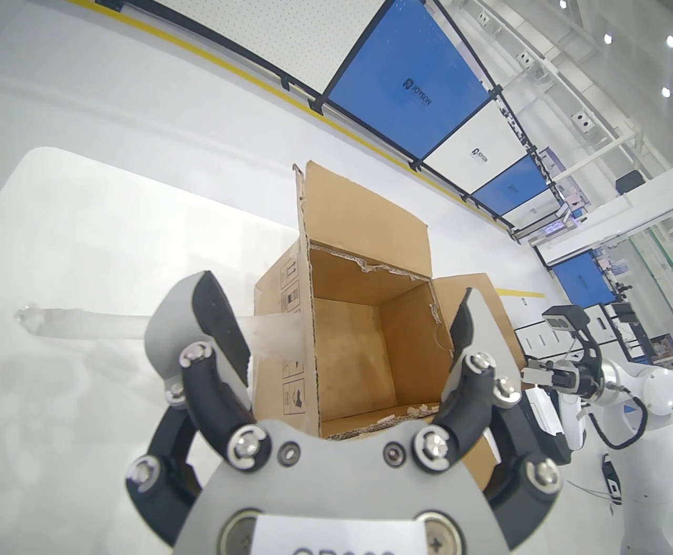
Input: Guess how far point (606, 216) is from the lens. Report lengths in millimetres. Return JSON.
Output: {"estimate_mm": 4939}
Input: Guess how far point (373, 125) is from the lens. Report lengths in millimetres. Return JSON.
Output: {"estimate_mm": 2505}
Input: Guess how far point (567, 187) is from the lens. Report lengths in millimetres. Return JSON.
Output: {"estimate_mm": 4986}
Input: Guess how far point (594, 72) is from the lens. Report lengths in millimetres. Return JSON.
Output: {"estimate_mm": 4534}
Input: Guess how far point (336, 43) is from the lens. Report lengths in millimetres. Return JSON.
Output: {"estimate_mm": 1798}
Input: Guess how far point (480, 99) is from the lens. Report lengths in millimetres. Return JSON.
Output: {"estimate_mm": 2409}
